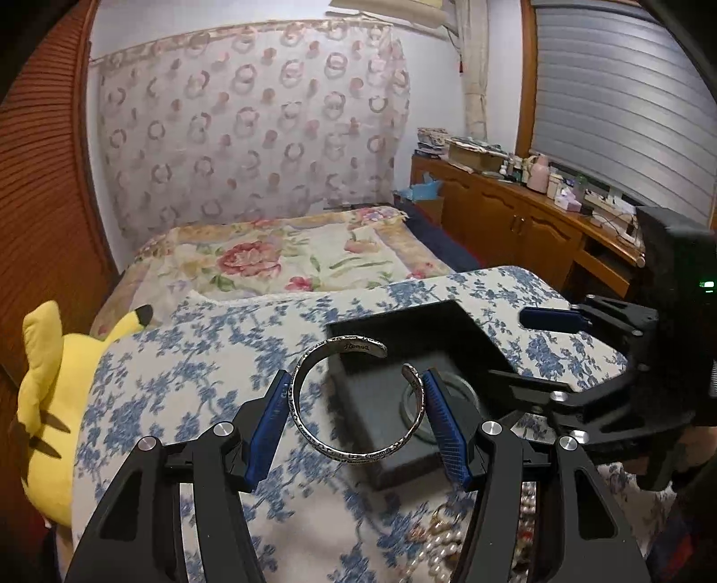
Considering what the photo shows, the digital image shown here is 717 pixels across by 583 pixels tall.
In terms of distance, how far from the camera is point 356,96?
61.98 inches

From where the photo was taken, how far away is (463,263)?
1.017 meters

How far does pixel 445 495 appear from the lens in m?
0.161

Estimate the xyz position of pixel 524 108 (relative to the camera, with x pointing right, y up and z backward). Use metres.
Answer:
(1.153, 1.358, -1.277)

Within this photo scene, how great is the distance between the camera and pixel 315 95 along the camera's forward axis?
149.3 centimetres

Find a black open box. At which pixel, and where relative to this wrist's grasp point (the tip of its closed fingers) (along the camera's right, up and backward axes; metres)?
(404,319), offset (0.041, 0.022, -0.114)

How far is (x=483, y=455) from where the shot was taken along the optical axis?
0.064m

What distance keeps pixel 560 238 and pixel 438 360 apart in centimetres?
126.2

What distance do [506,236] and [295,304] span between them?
146.8 cm

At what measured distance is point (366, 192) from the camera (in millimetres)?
2059

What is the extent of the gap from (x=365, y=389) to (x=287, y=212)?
6.456 ft

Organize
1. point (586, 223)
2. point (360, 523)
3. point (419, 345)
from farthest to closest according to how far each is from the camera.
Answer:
point (586, 223) > point (419, 345) > point (360, 523)

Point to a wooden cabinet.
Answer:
[529, 215]

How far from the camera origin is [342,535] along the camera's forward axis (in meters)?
0.138

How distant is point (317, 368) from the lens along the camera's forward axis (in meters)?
0.257

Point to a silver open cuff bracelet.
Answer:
[340, 444]

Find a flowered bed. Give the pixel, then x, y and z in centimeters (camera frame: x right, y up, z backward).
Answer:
(296, 255), at (-23.4, 18.8, -102.3)

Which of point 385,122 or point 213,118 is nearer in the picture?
point 213,118

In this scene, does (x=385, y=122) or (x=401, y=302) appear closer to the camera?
(x=401, y=302)

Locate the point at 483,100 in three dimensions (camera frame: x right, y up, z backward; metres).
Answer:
(0.954, 1.560, -1.512)

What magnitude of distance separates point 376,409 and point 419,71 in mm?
2407

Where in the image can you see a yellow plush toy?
(50,386)
